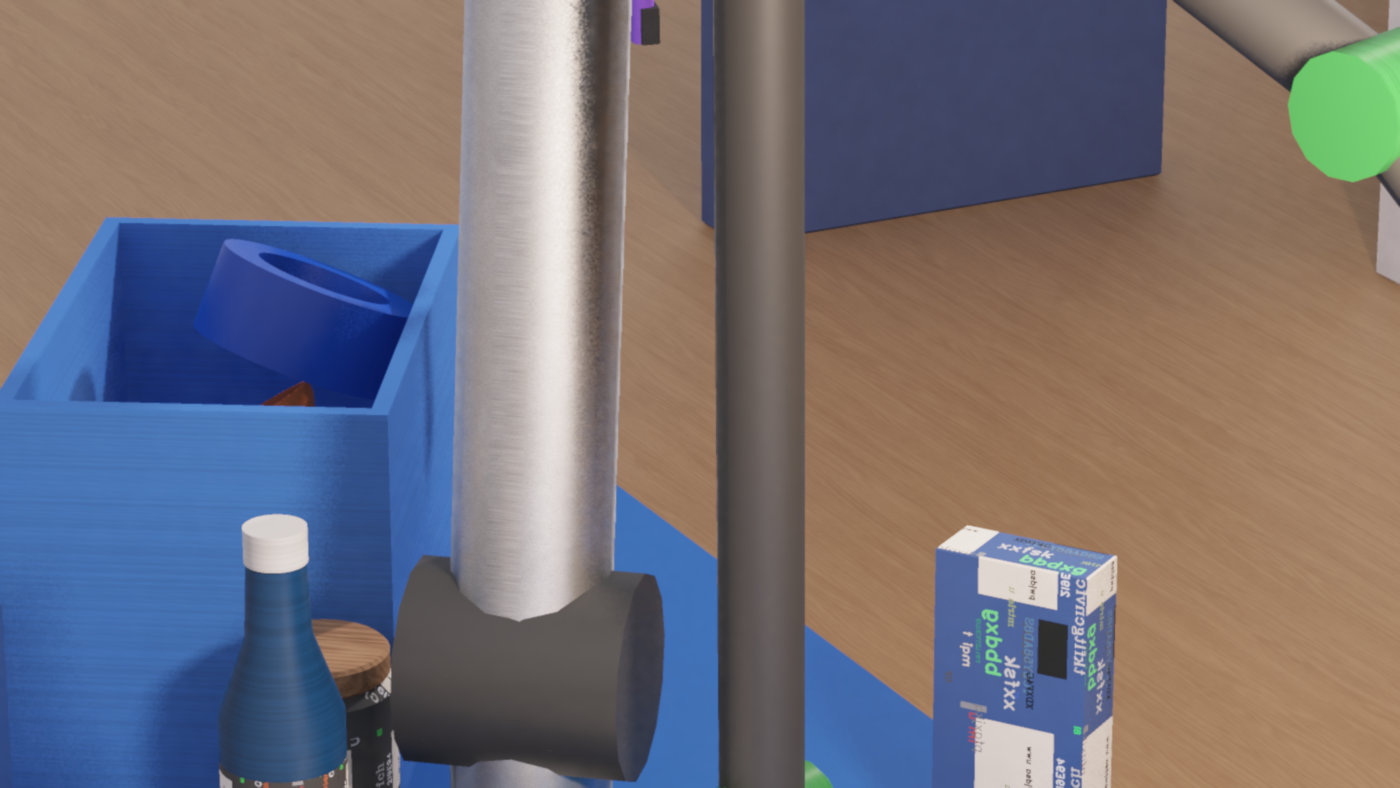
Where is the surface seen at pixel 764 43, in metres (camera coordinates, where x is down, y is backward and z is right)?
(-0.151, -2.056, 0.028)

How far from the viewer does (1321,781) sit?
13.821 ft

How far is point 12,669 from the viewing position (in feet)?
7.97

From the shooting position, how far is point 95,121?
607.7 cm

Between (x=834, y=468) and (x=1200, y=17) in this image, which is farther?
(x=834, y=468)

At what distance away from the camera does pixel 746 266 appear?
2.09 m

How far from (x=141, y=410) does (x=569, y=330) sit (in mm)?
268

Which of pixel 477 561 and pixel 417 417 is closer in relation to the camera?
pixel 477 561

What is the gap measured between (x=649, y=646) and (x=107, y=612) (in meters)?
0.30

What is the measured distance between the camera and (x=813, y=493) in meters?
4.86

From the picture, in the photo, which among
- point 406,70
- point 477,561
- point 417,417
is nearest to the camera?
point 477,561

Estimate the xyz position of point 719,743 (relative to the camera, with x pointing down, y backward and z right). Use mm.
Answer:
(161, -2189, 9)

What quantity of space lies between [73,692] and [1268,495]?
258.5 centimetres

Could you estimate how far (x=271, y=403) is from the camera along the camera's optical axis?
2.59 meters

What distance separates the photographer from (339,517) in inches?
93.94

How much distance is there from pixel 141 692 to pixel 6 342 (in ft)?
9.57

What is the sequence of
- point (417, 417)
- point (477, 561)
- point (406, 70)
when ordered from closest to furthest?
point (477, 561), point (417, 417), point (406, 70)

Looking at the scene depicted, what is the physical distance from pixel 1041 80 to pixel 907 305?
18.07 inches

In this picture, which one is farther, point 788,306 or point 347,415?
point 347,415

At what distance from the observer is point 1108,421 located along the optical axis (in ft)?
16.59

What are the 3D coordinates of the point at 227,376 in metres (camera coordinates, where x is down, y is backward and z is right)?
(-0.010, -2.678, -0.266)

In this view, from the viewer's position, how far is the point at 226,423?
2.37 m

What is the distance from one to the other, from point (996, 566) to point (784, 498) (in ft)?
0.72
